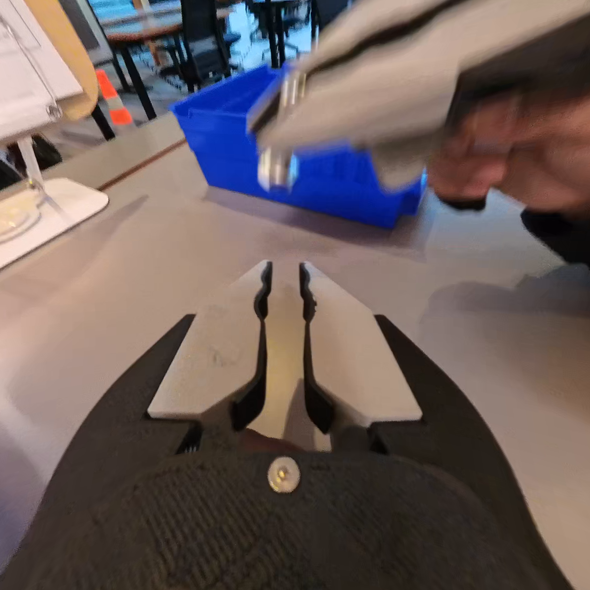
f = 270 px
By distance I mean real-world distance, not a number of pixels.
Now find how far the spot at [154, 423] is from the spot at [136, 79].

3198 millimetres.

What's the distance to the spot at [66, 224] from the camera position?

337 millimetres.

What's the length of the vector from the spot at [66, 224] to the spot at [133, 32]?

2585 millimetres.

camera distance: the spot at [235, 274] less than the spot at [133, 32]?

Yes.

Please tell me whether the spot at [486, 536] or the spot at [136, 79] is farther from the camera.

The spot at [136, 79].

